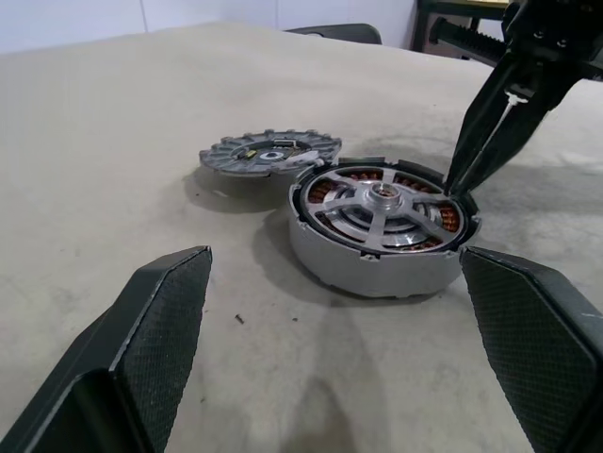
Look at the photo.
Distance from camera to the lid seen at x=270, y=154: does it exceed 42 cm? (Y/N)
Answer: N.
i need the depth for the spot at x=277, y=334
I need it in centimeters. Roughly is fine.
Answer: About 15 cm.
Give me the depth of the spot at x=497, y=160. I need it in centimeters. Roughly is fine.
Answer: About 18 cm.
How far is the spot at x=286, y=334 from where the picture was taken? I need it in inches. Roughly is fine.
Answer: About 6 in.
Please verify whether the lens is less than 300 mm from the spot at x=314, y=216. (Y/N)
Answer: Y.
